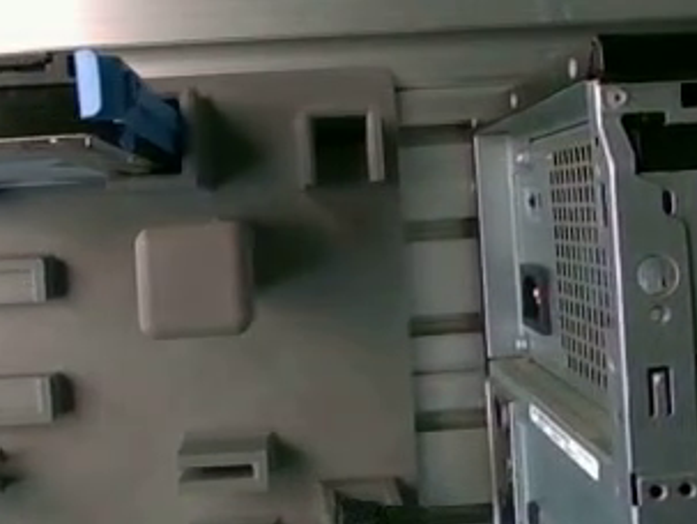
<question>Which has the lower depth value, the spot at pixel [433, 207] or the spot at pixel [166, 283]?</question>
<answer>The spot at pixel [166, 283] sits closer.</answer>
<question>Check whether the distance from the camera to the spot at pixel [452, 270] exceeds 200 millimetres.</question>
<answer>yes</answer>
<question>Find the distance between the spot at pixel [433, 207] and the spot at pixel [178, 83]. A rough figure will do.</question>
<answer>It comes to 117 millimetres.</answer>
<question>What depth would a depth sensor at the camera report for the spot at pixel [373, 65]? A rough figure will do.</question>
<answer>That's 376 millimetres.</answer>
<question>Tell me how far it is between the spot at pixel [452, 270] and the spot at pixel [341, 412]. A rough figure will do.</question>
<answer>About 74 millimetres apart.</answer>
